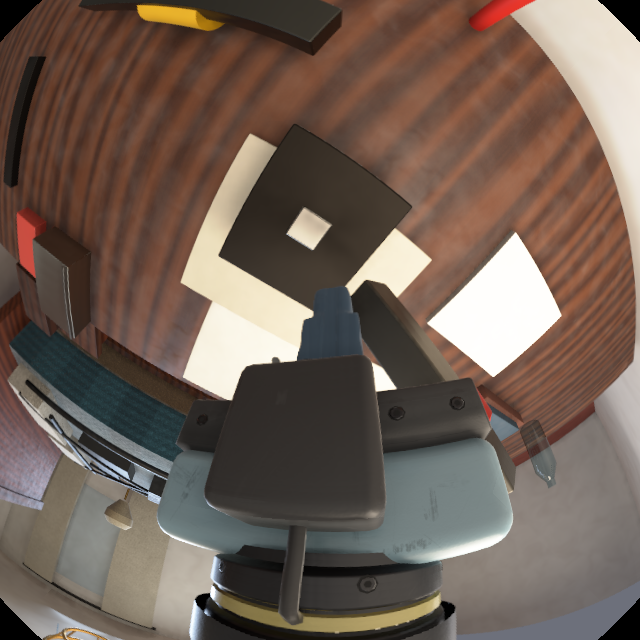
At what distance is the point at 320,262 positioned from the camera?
227mm

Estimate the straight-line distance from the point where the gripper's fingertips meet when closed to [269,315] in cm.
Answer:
20.7

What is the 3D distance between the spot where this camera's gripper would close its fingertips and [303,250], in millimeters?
86

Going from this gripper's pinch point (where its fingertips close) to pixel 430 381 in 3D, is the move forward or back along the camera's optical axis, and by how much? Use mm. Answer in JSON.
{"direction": "back", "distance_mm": 29}

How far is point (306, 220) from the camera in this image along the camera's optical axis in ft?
0.664

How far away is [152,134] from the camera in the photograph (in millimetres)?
205

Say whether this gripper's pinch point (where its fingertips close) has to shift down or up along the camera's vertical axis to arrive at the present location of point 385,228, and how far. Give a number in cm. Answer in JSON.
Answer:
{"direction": "up", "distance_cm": 7.0}

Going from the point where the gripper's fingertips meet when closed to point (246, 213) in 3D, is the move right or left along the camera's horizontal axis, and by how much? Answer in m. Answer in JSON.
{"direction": "left", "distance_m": 0.073}

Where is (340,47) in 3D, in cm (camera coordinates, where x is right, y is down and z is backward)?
(2.1, -27.9, -15.3)

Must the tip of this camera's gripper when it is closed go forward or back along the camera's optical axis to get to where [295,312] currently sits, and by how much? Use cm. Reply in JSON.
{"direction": "forward", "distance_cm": 18.7}

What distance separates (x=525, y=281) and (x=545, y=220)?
0.096 metres

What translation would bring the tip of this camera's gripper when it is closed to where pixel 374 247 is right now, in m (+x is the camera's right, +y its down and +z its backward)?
(0.039, -0.056, -0.058)

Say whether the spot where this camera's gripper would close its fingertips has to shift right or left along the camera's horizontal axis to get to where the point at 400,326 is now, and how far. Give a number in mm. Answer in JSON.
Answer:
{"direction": "right", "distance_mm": 37}

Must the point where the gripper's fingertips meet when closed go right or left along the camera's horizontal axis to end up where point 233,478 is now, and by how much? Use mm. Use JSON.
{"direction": "left", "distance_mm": 24}

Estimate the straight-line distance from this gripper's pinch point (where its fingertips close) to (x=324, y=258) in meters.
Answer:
0.082

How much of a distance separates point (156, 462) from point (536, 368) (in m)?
1.586

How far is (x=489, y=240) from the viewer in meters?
0.269

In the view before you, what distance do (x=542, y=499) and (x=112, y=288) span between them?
5121 millimetres

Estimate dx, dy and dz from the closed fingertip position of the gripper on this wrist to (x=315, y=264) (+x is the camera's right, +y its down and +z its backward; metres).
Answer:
(-0.013, -0.042, -0.070)

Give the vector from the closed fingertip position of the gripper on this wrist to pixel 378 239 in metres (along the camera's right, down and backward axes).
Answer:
(0.041, -0.062, -0.053)
